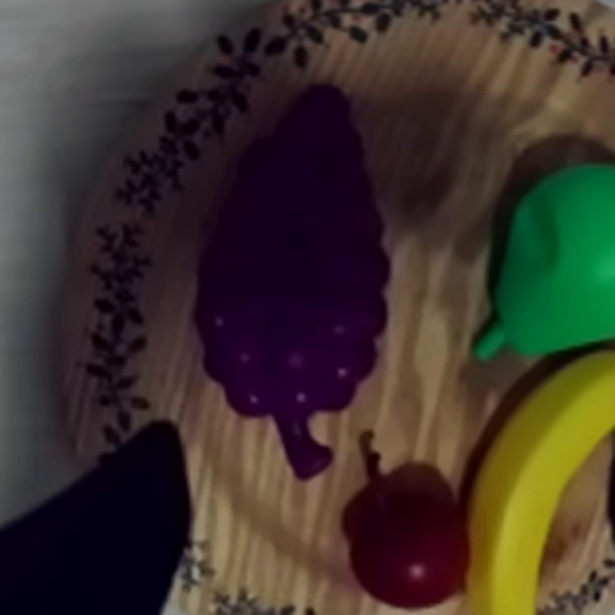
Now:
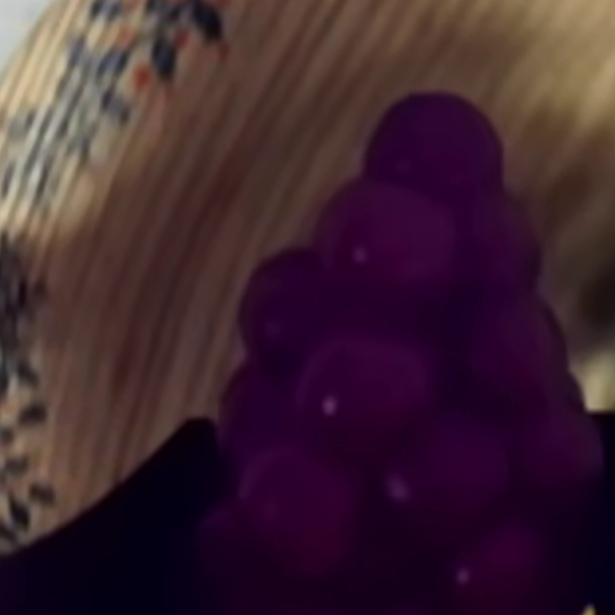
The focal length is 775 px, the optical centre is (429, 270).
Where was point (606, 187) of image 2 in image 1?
[460, 179]
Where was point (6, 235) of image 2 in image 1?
[128, 228]
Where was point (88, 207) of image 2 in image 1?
[178, 208]
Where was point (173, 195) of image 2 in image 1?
[225, 198]
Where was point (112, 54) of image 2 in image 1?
[190, 122]
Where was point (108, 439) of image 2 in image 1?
[185, 353]
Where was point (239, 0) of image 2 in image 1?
[256, 91]
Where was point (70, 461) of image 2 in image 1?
[160, 372]
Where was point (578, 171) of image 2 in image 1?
[443, 171]
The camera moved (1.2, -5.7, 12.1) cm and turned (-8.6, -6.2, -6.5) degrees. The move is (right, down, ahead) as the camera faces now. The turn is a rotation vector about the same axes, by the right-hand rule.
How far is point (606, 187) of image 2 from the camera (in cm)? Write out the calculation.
In image 1: (460, 179)
Lens distortion: small
Corrected for the turn = (460, 179) rotated by (8.6, 6.2, 6.5) degrees = (564, 66)
Disparity in y = 66 - 187 = -121 px
Pixels from centre = 66 - 270 = -204 px
Depth = (focal length * move down - pixels from centre * move ahead) / disparity = (775 * (-5.7) - (-204) * 12.1) / (-121) = (-4417.5 - (-2468.4)) / (-121) = -1949.1 / (-121) = 16.1 cm
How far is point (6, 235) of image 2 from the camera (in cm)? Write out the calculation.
In image 1: (128, 228)
Lens distortion: too large to triangulate
Depth ~ 13.8 cm
